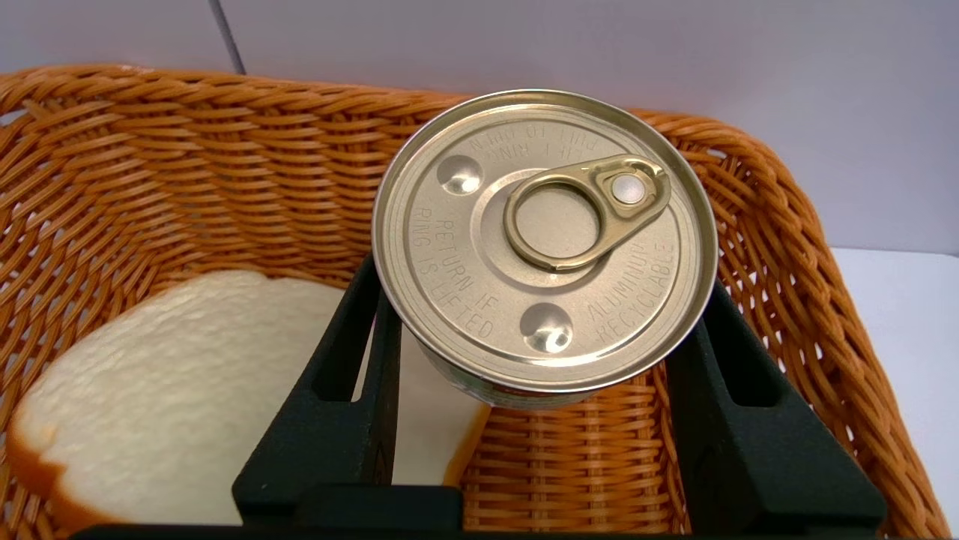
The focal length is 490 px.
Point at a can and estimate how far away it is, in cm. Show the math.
Location: (544, 226)
Edge pixels: (457, 106), (632, 376)
Size in pixels = √((632 - 457)² + (376 - 106)²) = 322 px
Physical size ≈ 6.6 cm
Depth = focal length · physical size / size in pixels = 490 · 6.6 / 322 = 10.0 cm
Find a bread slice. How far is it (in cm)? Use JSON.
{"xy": [195, 366], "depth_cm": 15.3}
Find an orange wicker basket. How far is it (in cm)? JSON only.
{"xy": [181, 175], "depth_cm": 19.5}
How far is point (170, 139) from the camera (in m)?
0.186
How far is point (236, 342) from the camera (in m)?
0.160
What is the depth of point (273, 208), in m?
0.206
